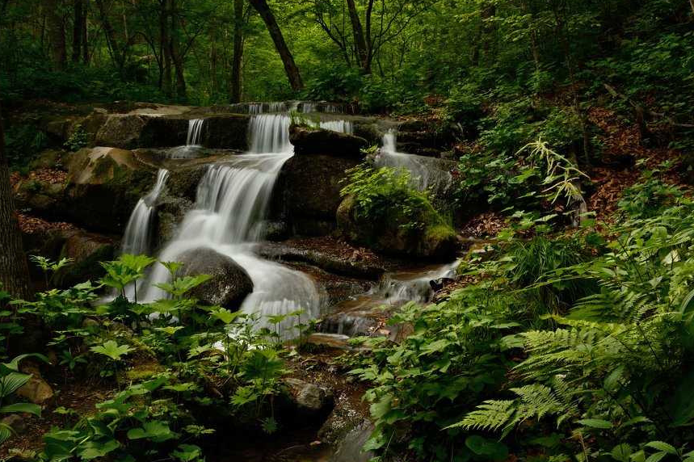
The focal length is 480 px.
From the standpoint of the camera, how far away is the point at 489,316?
3253mm

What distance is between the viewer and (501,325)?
10.1 feet

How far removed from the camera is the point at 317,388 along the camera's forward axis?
4.59m

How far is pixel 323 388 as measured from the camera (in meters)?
4.70

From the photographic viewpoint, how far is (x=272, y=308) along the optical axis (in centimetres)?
705

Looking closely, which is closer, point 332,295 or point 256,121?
point 332,295

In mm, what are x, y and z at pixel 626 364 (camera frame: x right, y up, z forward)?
(1175, -563, 2016)

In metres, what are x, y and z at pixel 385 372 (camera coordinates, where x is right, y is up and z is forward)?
(0.27, -0.99, 3.33)

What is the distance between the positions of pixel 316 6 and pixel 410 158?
1032 centimetres

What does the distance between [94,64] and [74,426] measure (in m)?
26.6

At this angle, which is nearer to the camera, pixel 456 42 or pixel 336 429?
pixel 336 429

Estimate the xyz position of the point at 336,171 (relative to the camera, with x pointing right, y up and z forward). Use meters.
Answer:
(-0.22, 1.23, 9.85)

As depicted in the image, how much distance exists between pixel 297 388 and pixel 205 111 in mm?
11838

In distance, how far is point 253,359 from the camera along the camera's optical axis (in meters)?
4.21

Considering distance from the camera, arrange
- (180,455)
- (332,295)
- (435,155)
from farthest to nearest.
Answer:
(435,155) > (332,295) > (180,455)

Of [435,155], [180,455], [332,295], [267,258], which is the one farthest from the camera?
[435,155]

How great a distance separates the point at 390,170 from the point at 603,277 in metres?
5.88

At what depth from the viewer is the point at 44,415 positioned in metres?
3.90

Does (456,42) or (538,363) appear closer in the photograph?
(538,363)

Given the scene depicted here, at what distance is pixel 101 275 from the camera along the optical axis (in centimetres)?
930

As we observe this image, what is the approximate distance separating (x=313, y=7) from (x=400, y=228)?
1282 cm

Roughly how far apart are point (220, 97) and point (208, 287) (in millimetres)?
18275

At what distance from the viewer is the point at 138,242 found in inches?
384
